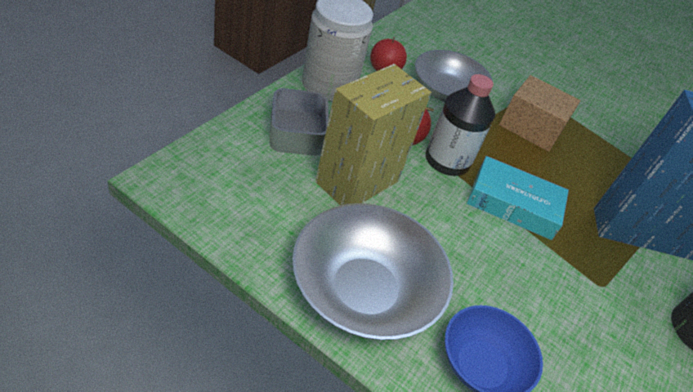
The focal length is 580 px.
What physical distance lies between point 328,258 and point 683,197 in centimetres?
45.1

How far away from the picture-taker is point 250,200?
726 millimetres

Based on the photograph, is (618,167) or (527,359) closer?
(527,359)

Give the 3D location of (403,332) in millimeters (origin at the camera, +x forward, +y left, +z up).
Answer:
(606, -59, -143)

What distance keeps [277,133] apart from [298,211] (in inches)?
4.58

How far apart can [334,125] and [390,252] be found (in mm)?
167

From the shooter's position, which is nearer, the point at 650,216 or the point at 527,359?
the point at 527,359

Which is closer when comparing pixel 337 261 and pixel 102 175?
pixel 337 261

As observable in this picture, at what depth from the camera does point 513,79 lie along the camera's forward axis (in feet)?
3.377

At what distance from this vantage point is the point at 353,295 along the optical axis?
0.656m

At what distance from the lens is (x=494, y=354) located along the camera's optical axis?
638mm

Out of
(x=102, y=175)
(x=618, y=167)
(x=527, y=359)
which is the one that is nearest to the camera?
(x=527, y=359)

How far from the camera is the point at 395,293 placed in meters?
0.668

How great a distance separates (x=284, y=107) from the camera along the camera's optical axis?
0.849m

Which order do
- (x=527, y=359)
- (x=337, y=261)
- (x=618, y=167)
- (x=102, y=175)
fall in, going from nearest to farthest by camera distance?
(x=527, y=359), (x=337, y=261), (x=618, y=167), (x=102, y=175)

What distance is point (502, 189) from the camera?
0.778 m

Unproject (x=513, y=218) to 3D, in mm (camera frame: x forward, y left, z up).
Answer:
(777, -224, -30)

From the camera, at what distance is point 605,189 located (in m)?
0.870

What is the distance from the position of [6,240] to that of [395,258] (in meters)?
1.358

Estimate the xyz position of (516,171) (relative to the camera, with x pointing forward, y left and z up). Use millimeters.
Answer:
(808, -238, 34)

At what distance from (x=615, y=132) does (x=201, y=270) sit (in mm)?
1154

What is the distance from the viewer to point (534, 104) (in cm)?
87.4

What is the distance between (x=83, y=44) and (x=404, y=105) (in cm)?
198.2
